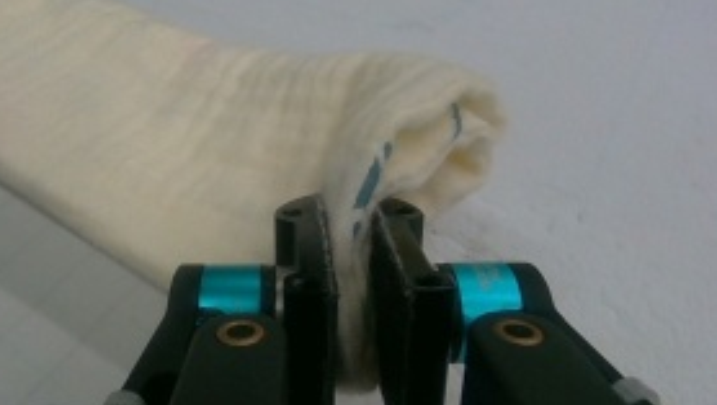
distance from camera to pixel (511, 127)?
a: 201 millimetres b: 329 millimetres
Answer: a: 201 millimetres
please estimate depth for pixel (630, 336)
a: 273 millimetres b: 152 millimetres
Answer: b: 152 millimetres
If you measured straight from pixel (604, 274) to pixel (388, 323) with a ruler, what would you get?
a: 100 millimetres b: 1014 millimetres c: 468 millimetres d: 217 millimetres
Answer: a: 100 millimetres
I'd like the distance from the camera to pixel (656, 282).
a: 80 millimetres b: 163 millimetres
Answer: b: 163 millimetres
